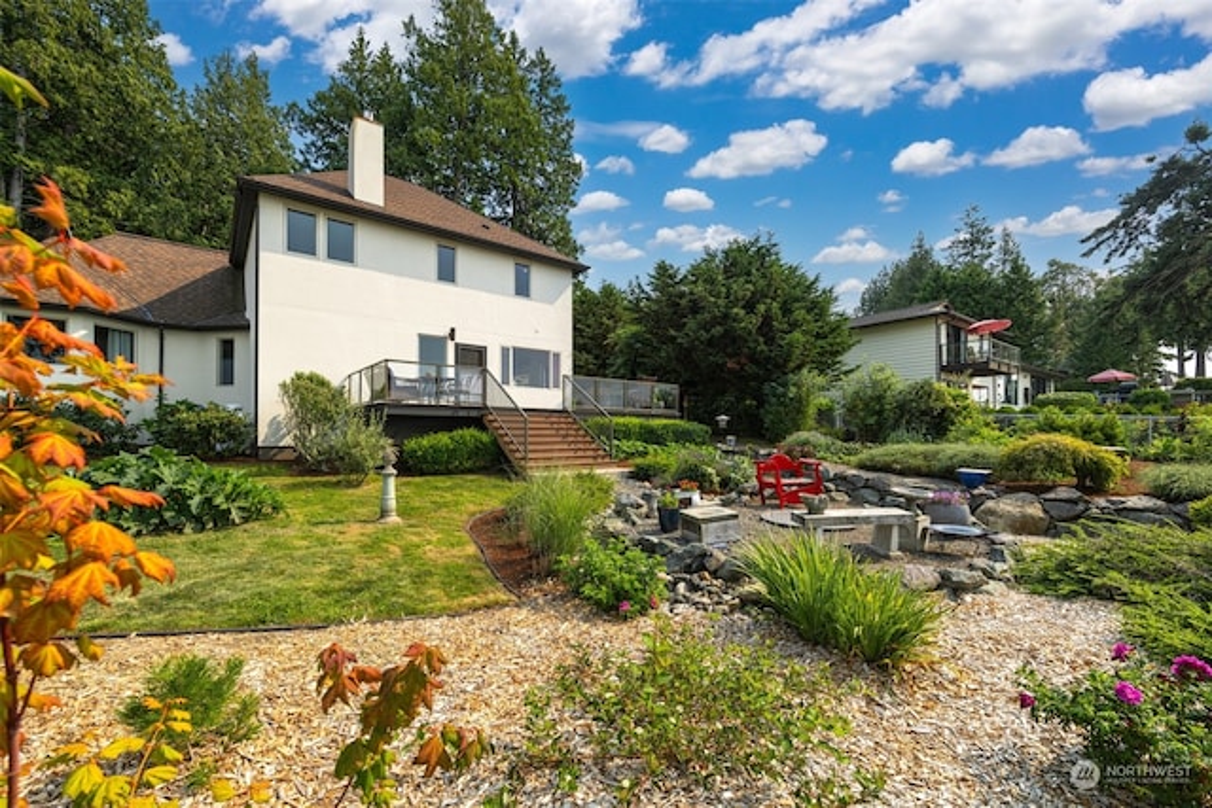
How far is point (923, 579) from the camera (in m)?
4.852
